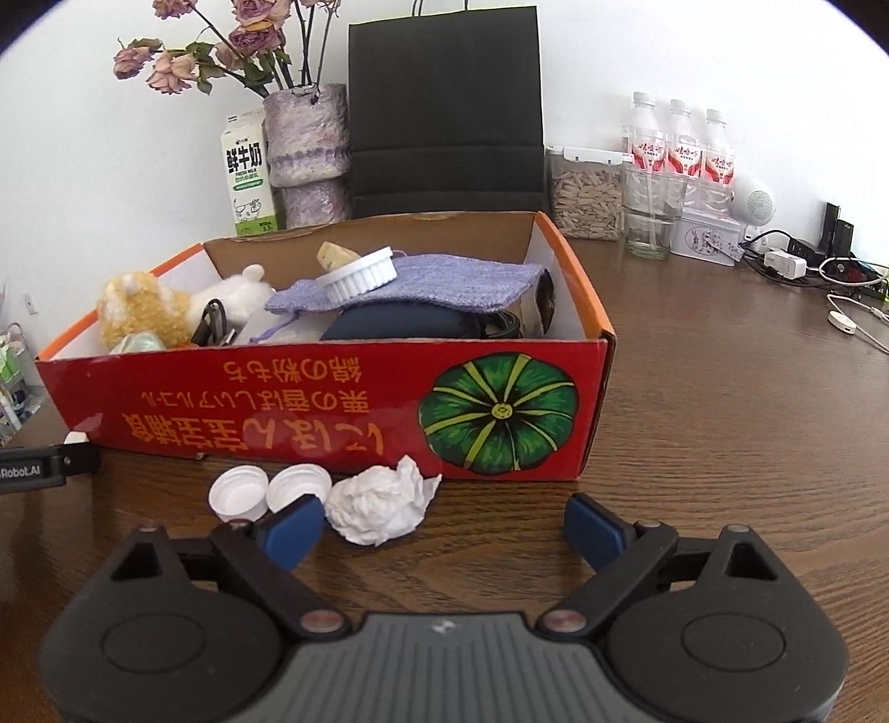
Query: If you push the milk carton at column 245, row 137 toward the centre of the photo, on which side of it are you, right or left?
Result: left
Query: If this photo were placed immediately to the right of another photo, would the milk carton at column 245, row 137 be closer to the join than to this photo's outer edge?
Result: yes
